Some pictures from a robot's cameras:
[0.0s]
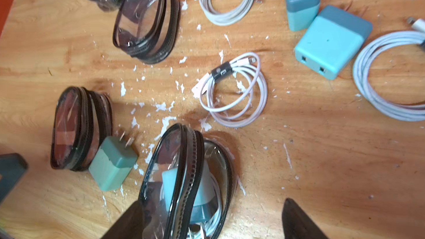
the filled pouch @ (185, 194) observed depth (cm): 13.8
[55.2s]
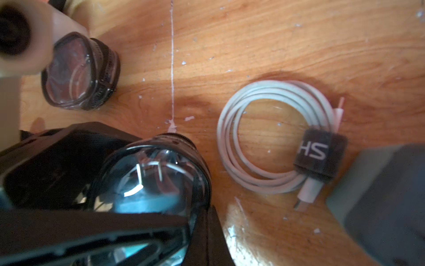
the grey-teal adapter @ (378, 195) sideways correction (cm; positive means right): 6.1
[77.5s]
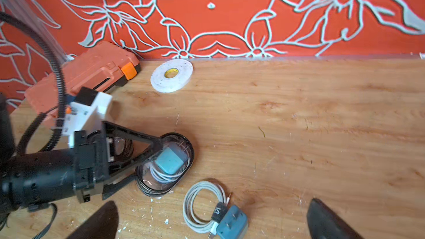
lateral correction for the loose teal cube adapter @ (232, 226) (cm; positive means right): 2.3
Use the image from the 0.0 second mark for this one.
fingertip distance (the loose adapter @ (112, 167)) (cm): 17.0
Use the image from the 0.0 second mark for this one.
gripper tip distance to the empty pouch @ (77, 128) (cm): 21.3
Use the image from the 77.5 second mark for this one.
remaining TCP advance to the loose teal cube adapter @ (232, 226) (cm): 9.7
